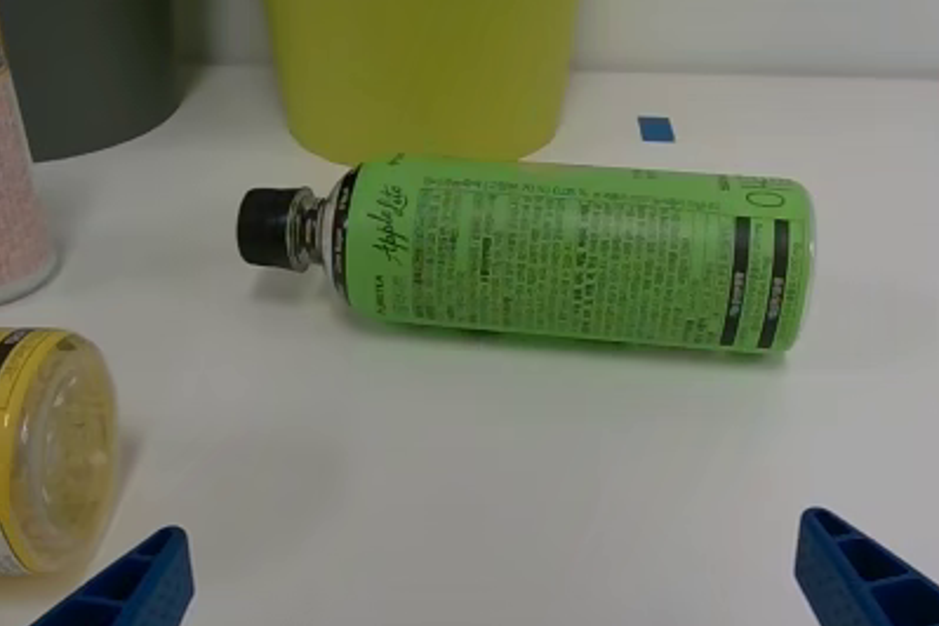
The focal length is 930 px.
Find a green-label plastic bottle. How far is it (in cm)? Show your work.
Pixel: (528, 245)
Endpoints: (238, 231), (811, 268)
Size in the image = sqrt((811 - 238)^2 + (268 - 231)^2) = 574 px
Physical size ≈ 20.4 cm
Distance from the camera = focal length * physical size / size in the image = 930 * 20.4 / 574 = 33.1 cm
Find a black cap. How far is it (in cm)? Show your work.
Pixel: (264, 220)
Endpoints: (272, 266), (275, 188)
Size in the image = sqrt((275 - 272)^2 + (266 - 188)^2) = 78 px
Physical size ≈ 2.9 cm
Distance from the camera = focal length * physical size / size in the image = 930 * 2.9 / 78 = 34.6 cm
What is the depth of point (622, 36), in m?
0.619
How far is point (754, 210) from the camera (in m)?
0.313
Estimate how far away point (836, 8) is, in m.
0.605
